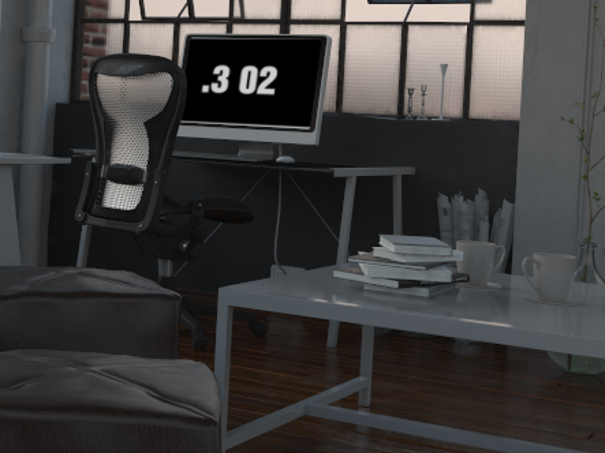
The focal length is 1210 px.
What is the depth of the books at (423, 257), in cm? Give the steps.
Opposite edges: (372, 253), (462, 257)
Physical span ~ 22.2 cm
Apparent span = sqrt((462 - 372)**2 + (257 - 253)**2) = 90 px
Depth = focal length * physical span / apparent span = 1210 * 22.2 / 90 = 298.5 cm
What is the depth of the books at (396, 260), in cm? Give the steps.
Opposite edges: (348, 258), (458, 263)
Physical span ~ 27.2 cm
Apparent span = sqrt((458 - 348)**2 + (263 - 258)**2) = 110 px
Depth = focal length * physical span / apparent span = 1210 * 27.2 / 110 = 299.2 cm
